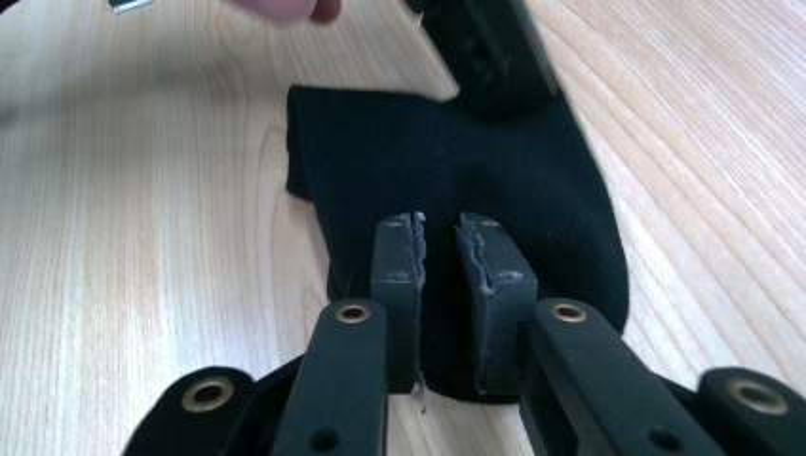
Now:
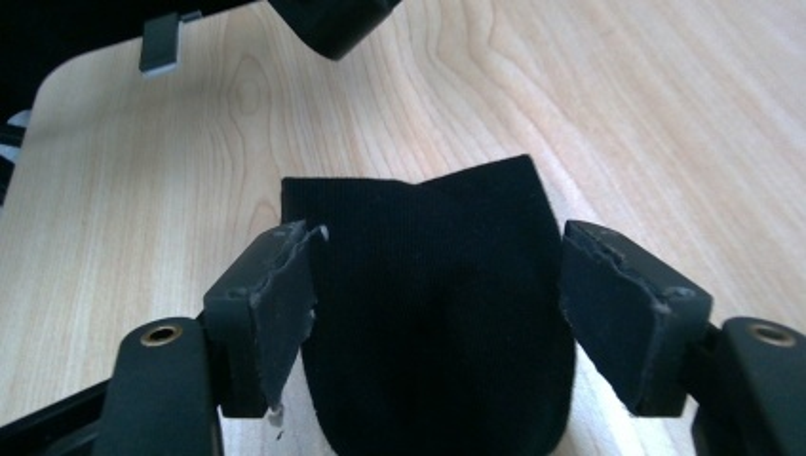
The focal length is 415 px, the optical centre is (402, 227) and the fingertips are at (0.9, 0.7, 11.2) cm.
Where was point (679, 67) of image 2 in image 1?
out of view
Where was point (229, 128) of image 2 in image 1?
[222, 56]
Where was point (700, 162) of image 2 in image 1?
[731, 58]
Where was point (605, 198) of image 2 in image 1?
[641, 98]
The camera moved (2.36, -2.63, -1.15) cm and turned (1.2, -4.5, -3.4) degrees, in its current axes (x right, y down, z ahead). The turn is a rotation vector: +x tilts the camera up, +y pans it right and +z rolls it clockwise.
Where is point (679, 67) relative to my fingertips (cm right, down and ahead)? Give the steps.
Match in image 1: out of view, so can't triangulate
Depth by eye ≈ 17.1 cm
Right of the camera ≈ 11.6 cm
Down from the camera ≈ -6.7 cm
From the fingertips = (right, down, depth) − fingertips = (11.6, -6.7, 17.1) − (0.9, 0.7, 11.2) = (10.7, -7.4, 5.9) cm
Is that point where the fingertips would close? no
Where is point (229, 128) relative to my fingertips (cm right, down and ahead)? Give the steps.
Match in image 1: (222, 56)
Lens distortion: small
Without the rotation = (222, 56) rotated by (-1.2, 4.5, 3.4) degrees = (271, 62)
Shift in y = 62 − 128 = -66 px
Pixels from centre = 62 − 227 = -165 px
Depth = (focal length × move down − pixels from centre × move ahead) / shift = (415 × (-2.63) − (-165) × (-1.15)) / (-66) = (-1091.45 − 189.75) / (-66) = -1281.2 / (-66) = 19.4 cm
Right of the camera = (x − centre x) × depth / focal length = (229 − 402) × 19.4 / 415 = -8.1 cm
Down from the camera = (y − centre y) × depth / focal length = (128 − 227) × 19.4 / 415 = -4.6 cm
From the fingertips = (right, down, depth) − fingertips = (-8.1, -4.6, 19.4) − (0.9, 0.7, 11.2) = (-9.0, -5.3, 8.2) cm
Is that point where the fingertips would close? no
